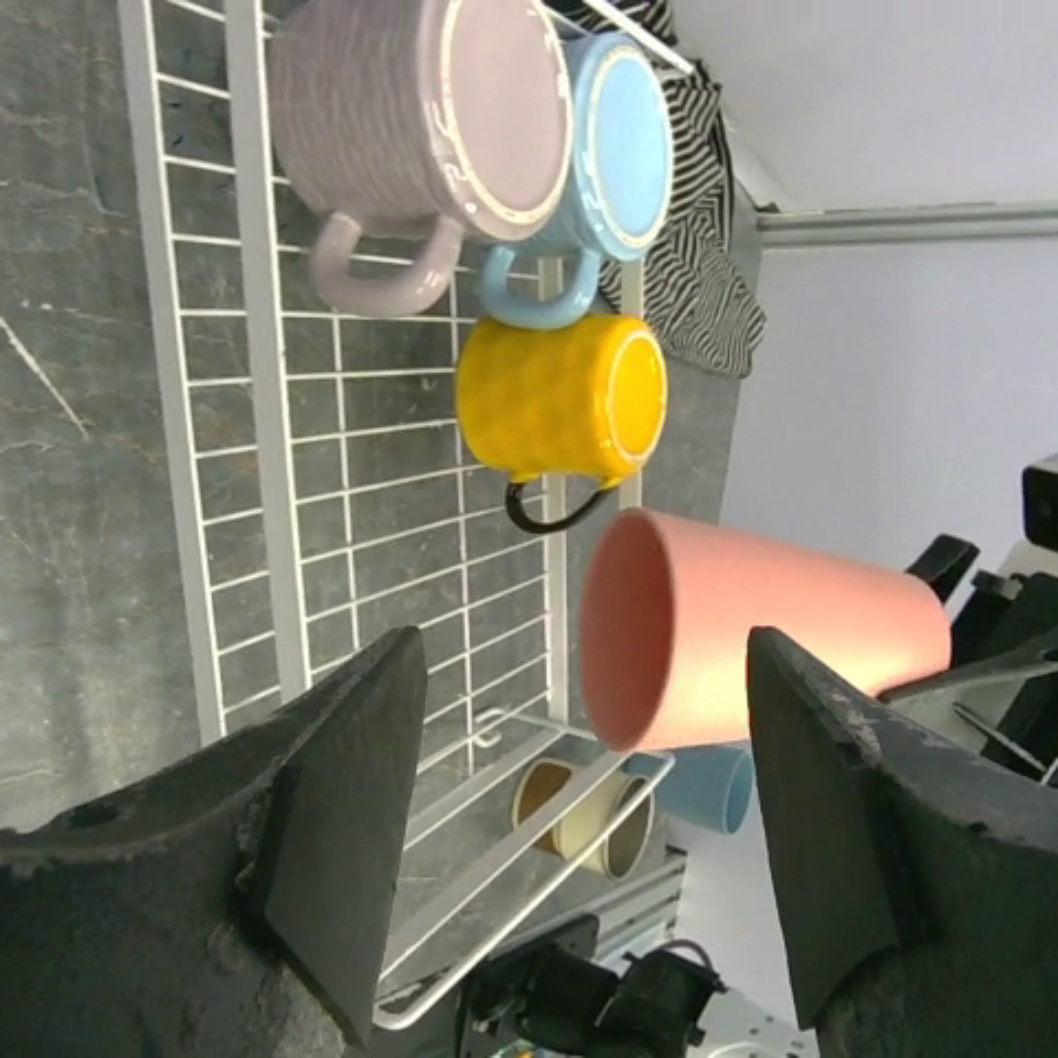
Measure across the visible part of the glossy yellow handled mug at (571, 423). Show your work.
Actual size ≈ 10.7 cm
Opposite edges: (462, 428), (662, 420)
Apparent size = √((662 − 462)² + (428 − 420)²) = 200 px
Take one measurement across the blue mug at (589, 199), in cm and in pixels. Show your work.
Actual size ≈ 13.8 cm
Opposite edges: (542, 329), (642, 54)
Apparent size = √((642 − 542)² + (329 − 54)²) = 293 px
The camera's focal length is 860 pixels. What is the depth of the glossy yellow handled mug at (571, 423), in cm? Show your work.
Depth = focal length × actual size / apparent size = 860 × 10.7 / 200 = 46.0 cm
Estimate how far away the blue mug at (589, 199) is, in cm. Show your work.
Depth = focal length × actual size / apparent size = 860 × 13.8 / 293 = 40.5 cm
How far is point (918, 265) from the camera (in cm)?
94.1
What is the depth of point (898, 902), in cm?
7.4
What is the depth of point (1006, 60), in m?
0.653
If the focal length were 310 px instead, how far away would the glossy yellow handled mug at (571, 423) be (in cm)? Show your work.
Depth = focal length × actual size / apparent size = 310 × 10.7 / 200 = 16.6 cm
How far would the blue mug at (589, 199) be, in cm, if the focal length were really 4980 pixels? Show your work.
Depth = focal length × actual size / apparent size = 4980 × 13.8 / 293 = 234.6 cm
